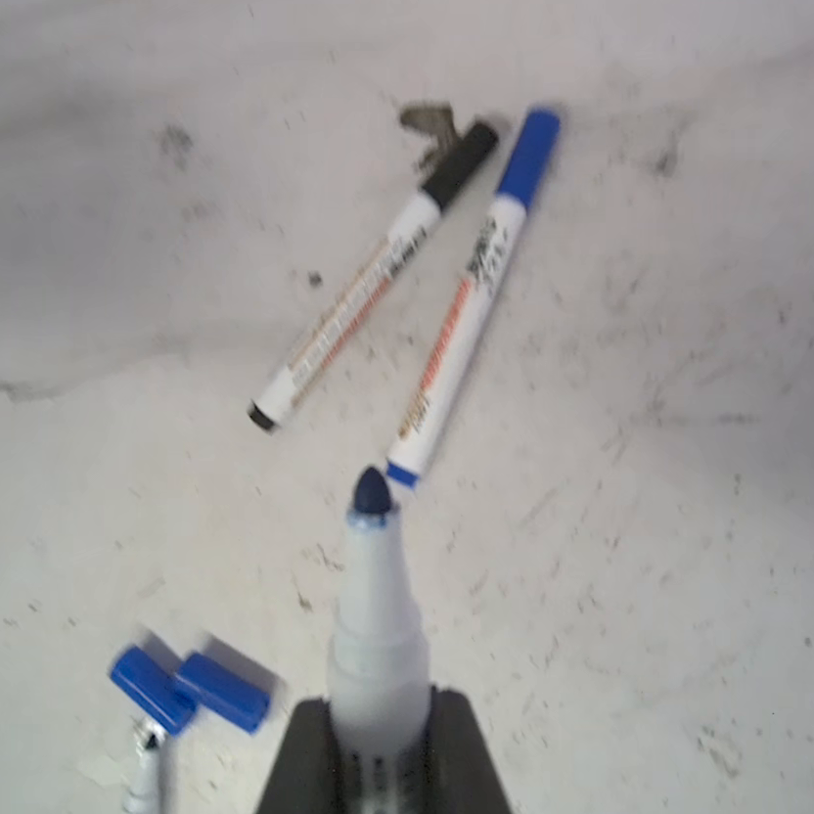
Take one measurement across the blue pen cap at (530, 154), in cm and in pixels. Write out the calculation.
Physical span: about 3.4 cm
Edges: (513, 197), (549, 110)
Apparent span = sqrt((549 - 513)^2 + (197 - 110)^2) = 94 px
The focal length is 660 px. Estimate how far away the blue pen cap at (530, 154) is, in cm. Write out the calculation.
Distance = focal length * physical span / apparent span = 660 * 3.4 / 94 = 23.9 cm
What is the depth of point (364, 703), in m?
0.080
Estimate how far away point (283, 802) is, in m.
0.072
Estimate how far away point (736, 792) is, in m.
0.194
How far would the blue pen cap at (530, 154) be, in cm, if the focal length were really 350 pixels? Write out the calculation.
Distance = focal length * physical span / apparent span = 350 * 3.4 / 94 = 12.7 cm
